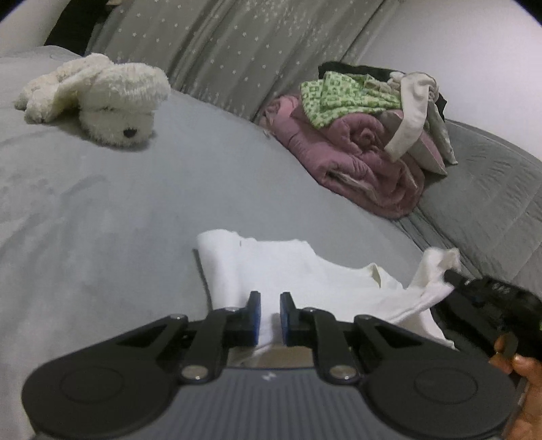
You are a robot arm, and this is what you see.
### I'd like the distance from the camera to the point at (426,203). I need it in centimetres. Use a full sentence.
The camera sees the point at (426,203) at a depth of 88.5 centimetres.

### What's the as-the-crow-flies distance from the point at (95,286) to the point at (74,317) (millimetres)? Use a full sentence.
Going straight from the point at (95,286) to the point at (74,317) covers 26 millimetres.

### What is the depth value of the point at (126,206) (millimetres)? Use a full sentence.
The range from the camera to the point at (126,206) is 194 millimetres.

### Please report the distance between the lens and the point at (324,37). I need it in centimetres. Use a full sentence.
The point at (324,37) appears at a camera distance of 166.1 centimetres.

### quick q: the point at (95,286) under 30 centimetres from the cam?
yes

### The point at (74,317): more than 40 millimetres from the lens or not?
yes

